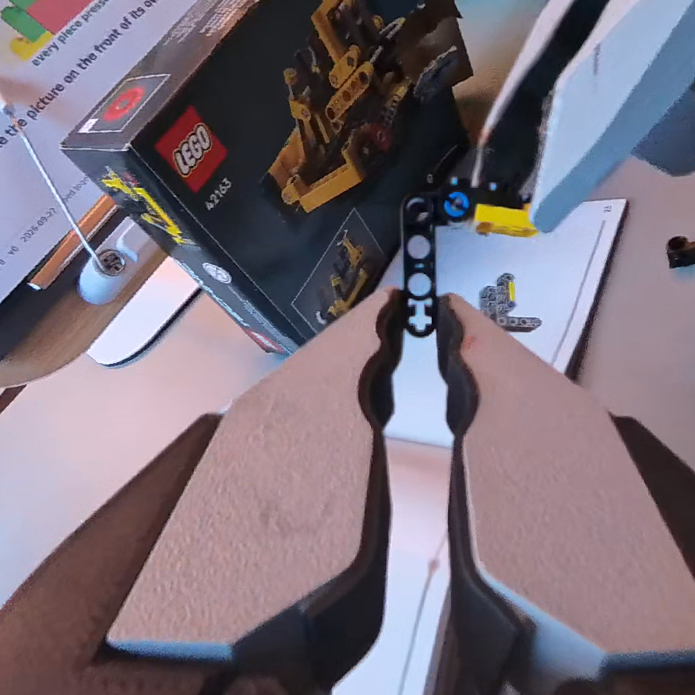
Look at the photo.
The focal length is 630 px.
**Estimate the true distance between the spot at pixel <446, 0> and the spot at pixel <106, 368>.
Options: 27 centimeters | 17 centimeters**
27 centimeters

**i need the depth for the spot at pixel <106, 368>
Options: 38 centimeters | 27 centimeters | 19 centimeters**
38 centimeters

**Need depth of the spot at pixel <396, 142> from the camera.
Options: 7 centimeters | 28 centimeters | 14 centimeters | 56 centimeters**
28 centimeters

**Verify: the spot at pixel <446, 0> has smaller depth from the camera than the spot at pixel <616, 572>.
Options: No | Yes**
No

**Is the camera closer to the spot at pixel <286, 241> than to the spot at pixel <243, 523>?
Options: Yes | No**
No

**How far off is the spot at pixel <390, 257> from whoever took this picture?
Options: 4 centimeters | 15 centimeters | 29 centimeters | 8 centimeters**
29 centimeters

